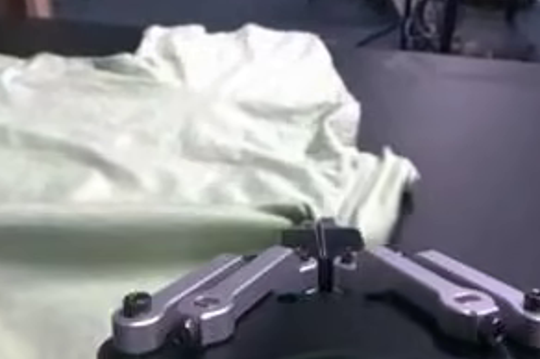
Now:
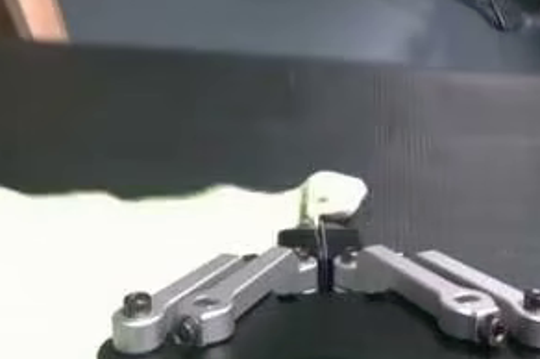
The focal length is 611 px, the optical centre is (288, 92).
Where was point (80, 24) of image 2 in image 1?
hidden
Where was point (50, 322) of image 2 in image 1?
[118, 113]
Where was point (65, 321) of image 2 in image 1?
[125, 113]
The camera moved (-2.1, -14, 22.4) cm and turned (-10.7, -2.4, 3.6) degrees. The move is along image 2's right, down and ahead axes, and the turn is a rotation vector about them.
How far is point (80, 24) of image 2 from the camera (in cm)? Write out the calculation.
Same point in image 1: hidden, so can't triangulate
Depth ≈ 207.1 cm
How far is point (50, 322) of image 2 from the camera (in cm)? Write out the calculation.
Same point in image 1: (118, 113)
Lens distortion: small
Without the rotation = (118, 113) rotated by (10.7, 2.4, -3.6) degrees = (142, 9)
Parallax in y = 9 - 322 = -313 px
Pixels from centre = 9 - 92 = -83 px
Depth = (focal length × move down - pixels from centre × move ahead) / parallax = (611 × (-14) - (-83) × 22.4) / (-313) = (-8554 - (-1859.2)) / (-313) = -6694.8 / (-313) = 21.4 cm
